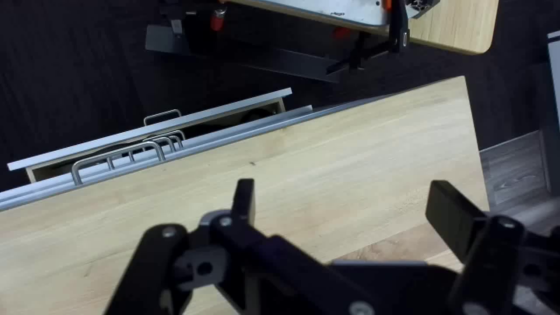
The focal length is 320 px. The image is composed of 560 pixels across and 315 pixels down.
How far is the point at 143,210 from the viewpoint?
0.997 ft

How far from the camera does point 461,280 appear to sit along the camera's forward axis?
0.078 metres

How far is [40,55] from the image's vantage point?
1.044 metres

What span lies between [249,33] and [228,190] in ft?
3.258

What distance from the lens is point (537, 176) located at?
1519mm

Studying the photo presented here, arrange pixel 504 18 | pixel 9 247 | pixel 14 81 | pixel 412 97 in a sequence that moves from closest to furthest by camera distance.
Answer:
pixel 9 247 → pixel 412 97 → pixel 14 81 → pixel 504 18

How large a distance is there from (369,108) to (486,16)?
35.3 cm

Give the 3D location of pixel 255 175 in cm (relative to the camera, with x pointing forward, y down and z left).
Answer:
(32.4, 1.8, 2.5)

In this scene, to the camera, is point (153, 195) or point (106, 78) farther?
point (106, 78)

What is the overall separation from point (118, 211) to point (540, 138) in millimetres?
1832

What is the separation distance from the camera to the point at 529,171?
4.949ft

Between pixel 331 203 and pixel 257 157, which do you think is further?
pixel 331 203

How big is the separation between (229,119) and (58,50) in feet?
1.997

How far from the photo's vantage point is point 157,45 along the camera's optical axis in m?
1.090

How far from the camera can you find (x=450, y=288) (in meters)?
0.086

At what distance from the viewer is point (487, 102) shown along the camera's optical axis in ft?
4.675

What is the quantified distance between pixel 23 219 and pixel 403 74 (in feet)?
4.385

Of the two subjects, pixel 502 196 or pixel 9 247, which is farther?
pixel 502 196

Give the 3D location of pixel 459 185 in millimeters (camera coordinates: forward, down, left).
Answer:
(379, 33, -213)

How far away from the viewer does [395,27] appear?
459 mm

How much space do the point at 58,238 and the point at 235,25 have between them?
103.9 centimetres

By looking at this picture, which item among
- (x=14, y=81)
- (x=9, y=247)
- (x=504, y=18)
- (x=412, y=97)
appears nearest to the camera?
(x=9, y=247)

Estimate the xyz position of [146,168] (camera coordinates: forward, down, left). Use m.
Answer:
(0.302, 0.010, 0.125)
